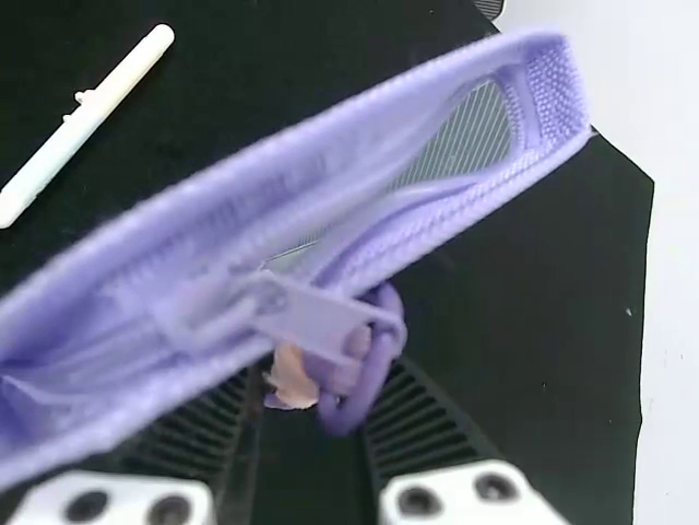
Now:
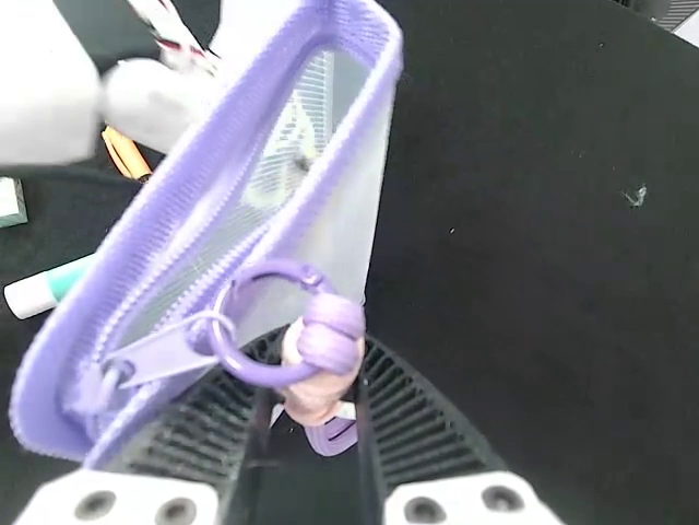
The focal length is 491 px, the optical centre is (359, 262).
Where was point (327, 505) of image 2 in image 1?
hidden
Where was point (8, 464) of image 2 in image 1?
out of view
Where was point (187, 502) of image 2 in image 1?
on the gripper
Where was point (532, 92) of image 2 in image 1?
[383, 54]
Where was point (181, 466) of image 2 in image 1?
on the gripper
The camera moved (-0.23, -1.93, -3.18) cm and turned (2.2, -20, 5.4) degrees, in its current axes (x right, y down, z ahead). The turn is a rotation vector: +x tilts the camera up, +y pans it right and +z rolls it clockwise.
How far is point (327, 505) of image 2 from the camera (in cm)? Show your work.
In image 1: hidden, so can't triangulate
Estimated depth ≈ 29.1 cm
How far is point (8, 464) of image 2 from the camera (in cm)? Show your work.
In image 1: out of view, so can't triangulate
Estimated depth ≈ 26.0 cm
